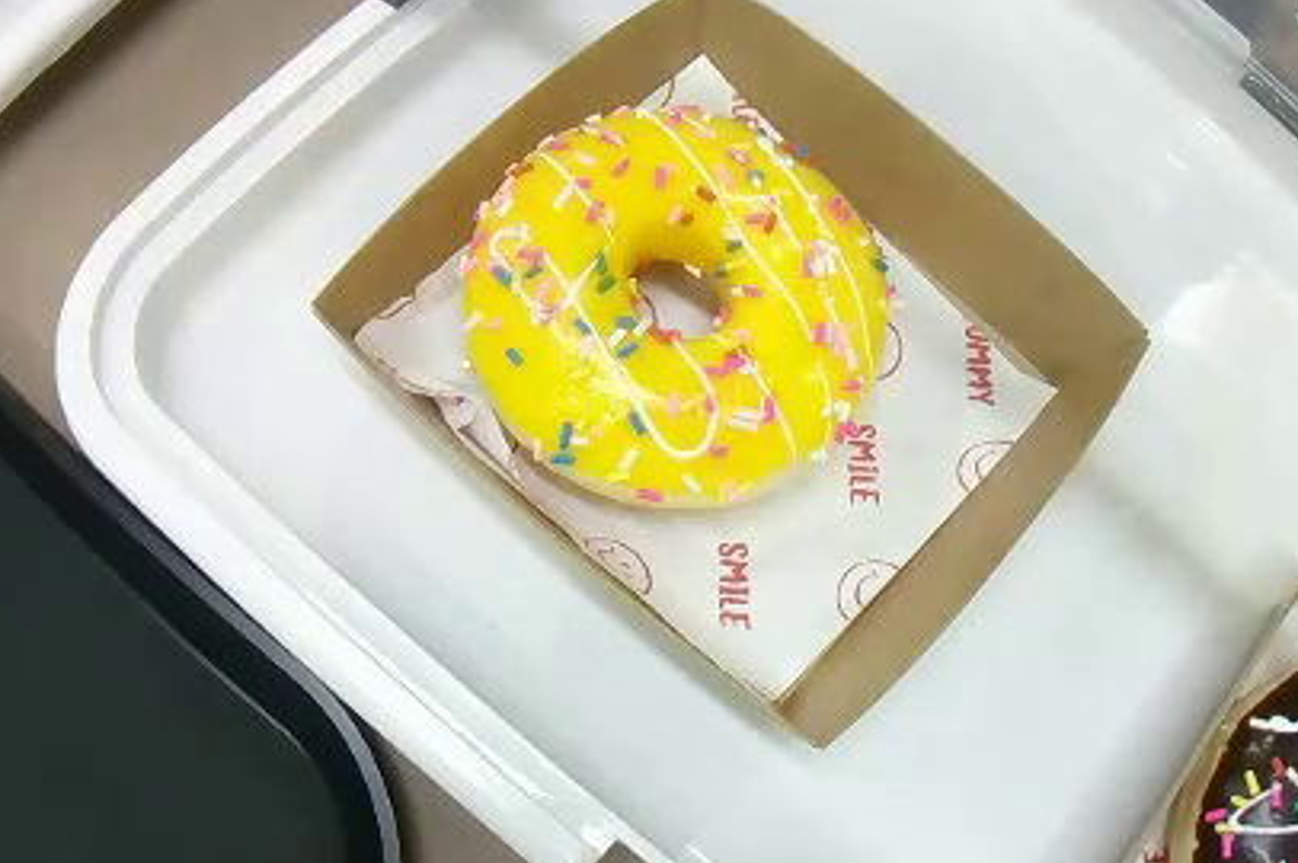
width of the yellow donut in scene: 0.088 m.
range to the yellow donut: 0.230 m.
